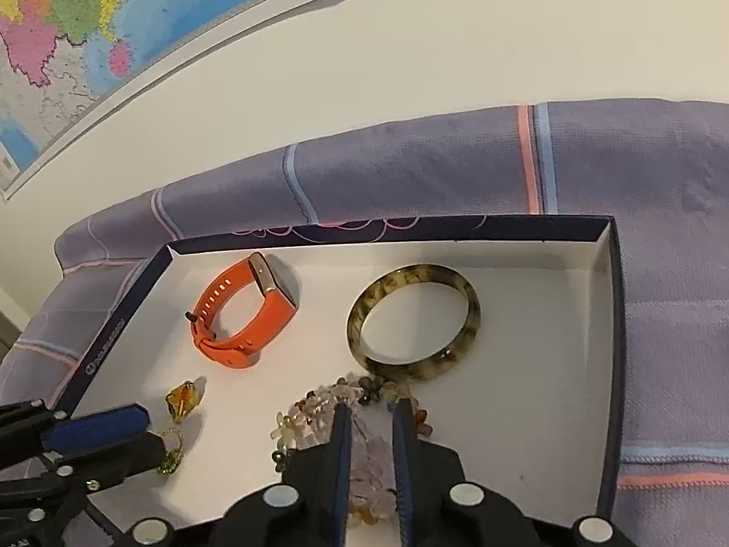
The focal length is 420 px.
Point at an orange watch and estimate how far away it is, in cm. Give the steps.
Pixel: (237, 350)
Opposite edges: (205, 355), (273, 274)
Apparent span = √((273 - 205)² + (355 - 274)²) = 106 px
Actual span ≈ 5.7 cm
Depth = focal length · actual span / apparent span = 420 · 5.7 / 106 = 22.6 cm
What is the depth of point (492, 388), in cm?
15.9
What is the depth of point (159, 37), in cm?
24.3
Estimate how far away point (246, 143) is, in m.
0.309
